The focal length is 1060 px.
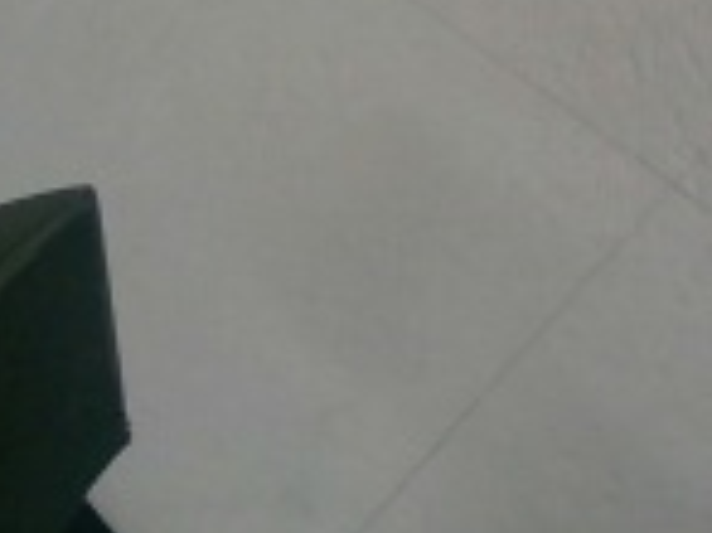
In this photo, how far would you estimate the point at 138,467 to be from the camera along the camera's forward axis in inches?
7.61

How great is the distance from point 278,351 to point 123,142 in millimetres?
58

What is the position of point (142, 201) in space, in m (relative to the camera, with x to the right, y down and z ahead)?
(-0.040, -0.013, 0.215)

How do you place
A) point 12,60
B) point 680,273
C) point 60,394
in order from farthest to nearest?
point 12,60 > point 680,273 > point 60,394

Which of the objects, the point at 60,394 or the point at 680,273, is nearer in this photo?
the point at 60,394

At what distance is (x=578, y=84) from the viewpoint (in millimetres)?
202

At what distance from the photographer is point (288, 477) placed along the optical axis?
186 mm

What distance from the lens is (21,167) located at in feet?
0.736

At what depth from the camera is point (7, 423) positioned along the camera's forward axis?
80 mm

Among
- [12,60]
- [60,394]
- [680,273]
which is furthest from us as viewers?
[12,60]

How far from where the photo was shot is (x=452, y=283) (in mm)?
193

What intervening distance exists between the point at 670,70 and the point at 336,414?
0.091 m

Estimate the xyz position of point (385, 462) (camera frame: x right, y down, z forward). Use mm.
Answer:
(6, 33, 183)

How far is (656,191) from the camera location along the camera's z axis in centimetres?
19.0

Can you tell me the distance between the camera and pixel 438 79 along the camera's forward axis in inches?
8.28

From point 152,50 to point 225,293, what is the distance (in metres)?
0.060

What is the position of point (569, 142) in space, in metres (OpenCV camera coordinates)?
(0.041, -0.024, 0.198)

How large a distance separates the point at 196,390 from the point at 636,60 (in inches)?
4.08

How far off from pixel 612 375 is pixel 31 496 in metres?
0.117

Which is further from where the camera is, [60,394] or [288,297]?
[288,297]

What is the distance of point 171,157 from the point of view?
21.7 centimetres

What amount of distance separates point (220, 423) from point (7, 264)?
115mm
